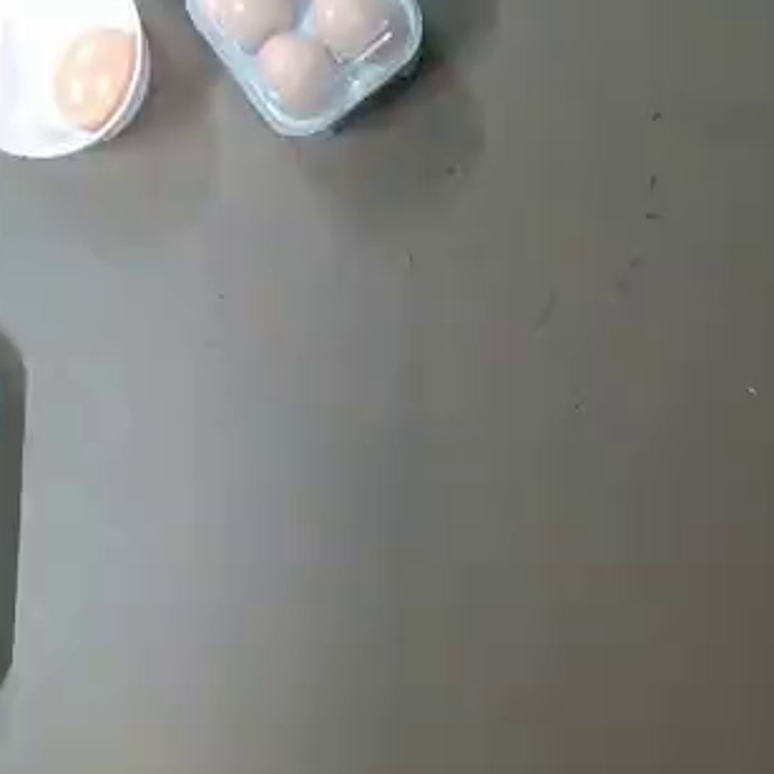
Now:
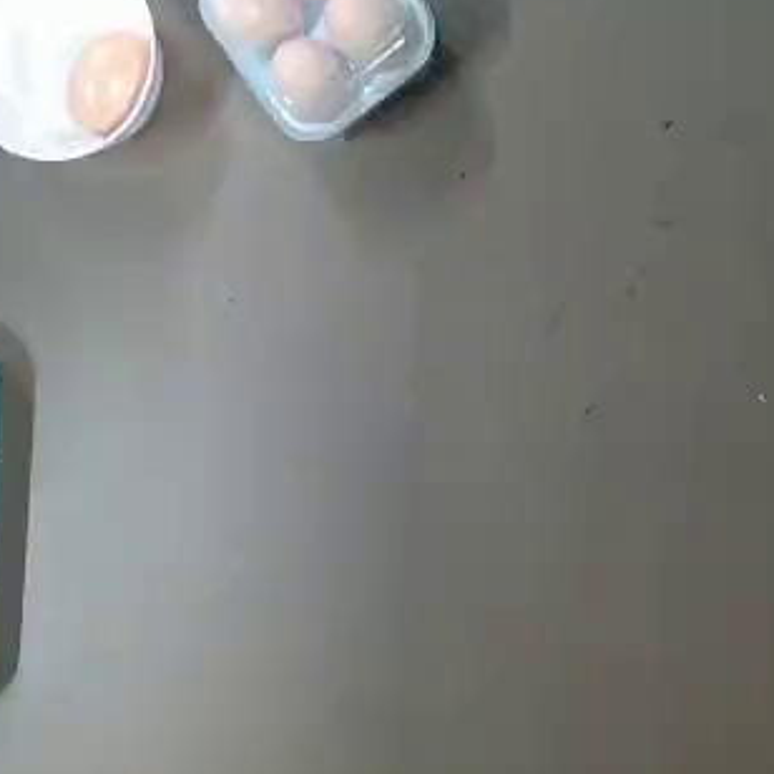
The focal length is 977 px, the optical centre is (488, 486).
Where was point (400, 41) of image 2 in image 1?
[388, 34]
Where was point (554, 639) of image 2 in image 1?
[547, 635]
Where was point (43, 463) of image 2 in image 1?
[35, 461]
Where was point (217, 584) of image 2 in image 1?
[209, 581]
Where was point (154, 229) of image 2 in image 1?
[143, 226]
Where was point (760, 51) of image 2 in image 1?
[751, 42]
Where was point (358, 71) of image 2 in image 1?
[345, 65]
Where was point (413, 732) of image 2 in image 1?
[406, 729]
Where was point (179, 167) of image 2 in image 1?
[168, 163]
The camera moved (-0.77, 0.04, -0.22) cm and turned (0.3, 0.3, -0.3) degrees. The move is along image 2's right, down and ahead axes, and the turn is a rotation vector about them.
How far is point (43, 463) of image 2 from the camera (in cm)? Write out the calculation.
In image 1: (35, 461)
Lens distortion: small
Corrected for the turn = (35, 461) rotated by (-0.3, -0.3, 0.3) degrees = (29, 464)
Shift in x = 29 - 43 = -14 px
Pixels from centre = 29 - 488 = -459 px
Depth = (focal length * move right - pixels from centre * move ahead) / shift = (977 * (-0.77) - (-459) * (-0.22)) / (-14) = (-752.29 - 100.98) / (-14) = -853.27 / (-14) = 60.9 cm
